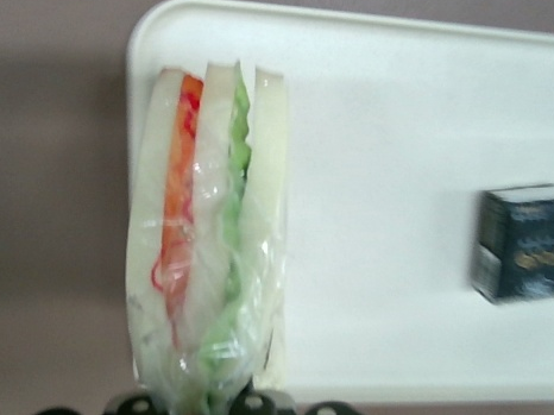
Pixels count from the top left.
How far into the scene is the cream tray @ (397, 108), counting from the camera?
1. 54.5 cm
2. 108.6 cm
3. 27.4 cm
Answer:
3
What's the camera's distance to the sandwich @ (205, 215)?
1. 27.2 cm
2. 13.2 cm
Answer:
2
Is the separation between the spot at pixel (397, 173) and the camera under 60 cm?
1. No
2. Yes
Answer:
2
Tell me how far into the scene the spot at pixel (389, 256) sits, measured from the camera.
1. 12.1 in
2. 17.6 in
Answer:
1
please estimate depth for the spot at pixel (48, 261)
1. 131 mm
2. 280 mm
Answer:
2
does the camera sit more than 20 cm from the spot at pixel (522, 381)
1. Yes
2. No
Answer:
1
